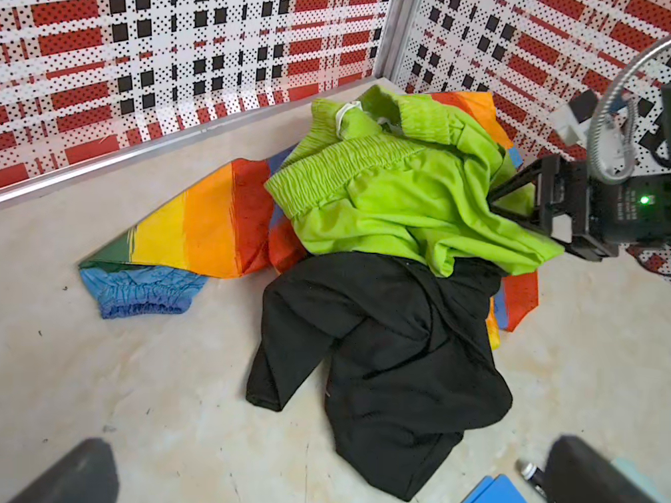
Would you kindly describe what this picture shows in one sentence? A robotic gripper is at a pile of lime-green, black and rainbow-coloured fabric items on a pale surface, with red, black and white patterned panels behind.
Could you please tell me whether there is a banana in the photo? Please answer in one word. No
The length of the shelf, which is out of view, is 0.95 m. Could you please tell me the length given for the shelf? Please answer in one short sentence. The shelf is 0.95 m long.
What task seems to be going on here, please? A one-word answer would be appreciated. Sorting
Along the approach direction, how far must the gripper still advance to reach the black cloth @ (394, 366) (centimetres)? Number only. 25.3
